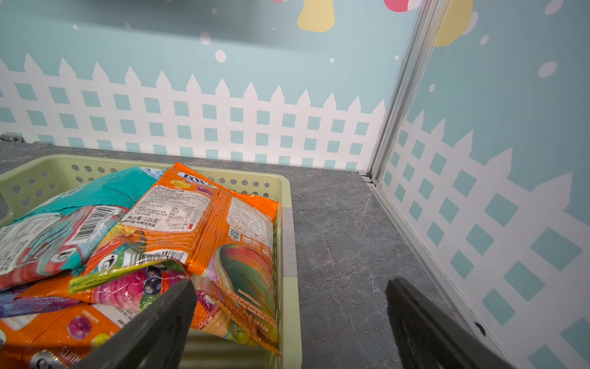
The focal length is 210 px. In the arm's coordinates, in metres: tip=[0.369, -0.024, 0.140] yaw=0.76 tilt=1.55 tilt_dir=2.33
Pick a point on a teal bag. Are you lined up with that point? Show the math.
Teal bag: at (104, 192)
Where the gripper would land if lowered straight down: (282, 353)
Gap right in the picture ~ -0.166 m
Gap up in the picture ~ 0.094 m
Picture right, in the arm's axes = (cos(yaw), sin(yaw)) = (cos(0.76), sin(0.76)) = (0.725, 0.689)
Picture up, in the arm's axes = (-sin(yaw), cos(yaw)) = (-0.689, 0.725)
Move = gap right * picture right + gap up * picture up = -0.166 * (0.725, 0.689) + 0.094 * (-0.689, 0.725) = (-0.185, -0.046) m
Goal = tip + move = (0.369, -0.024) + (-0.185, -0.046) = (0.184, -0.070) m
Length of the move = sqrt((-0.185)**2 + (-0.046)**2) = 0.191 m
Lined up (within 0.02 m)? 0.191 >= 0.02, so no
